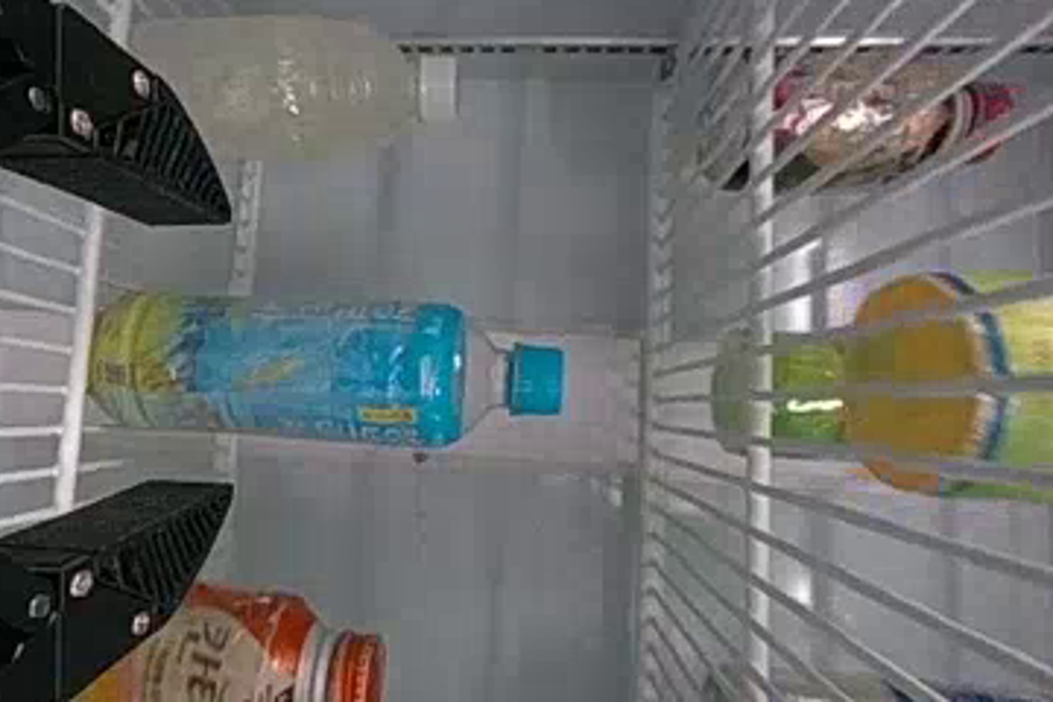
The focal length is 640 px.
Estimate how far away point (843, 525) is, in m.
0.42
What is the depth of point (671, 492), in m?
0.36
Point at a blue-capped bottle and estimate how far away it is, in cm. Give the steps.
Position in the image: (381, 372)
Edges: (93, 356), (560, 383)
Size in the image = √((560 - 93)² + (383 - 356)²) = 468 px
Physical size ≈ 19.9 cm
Depth = focal length · physical size / size in the image = 640 · 19.9 / 468 = 27.2 cm
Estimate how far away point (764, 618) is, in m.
0.24
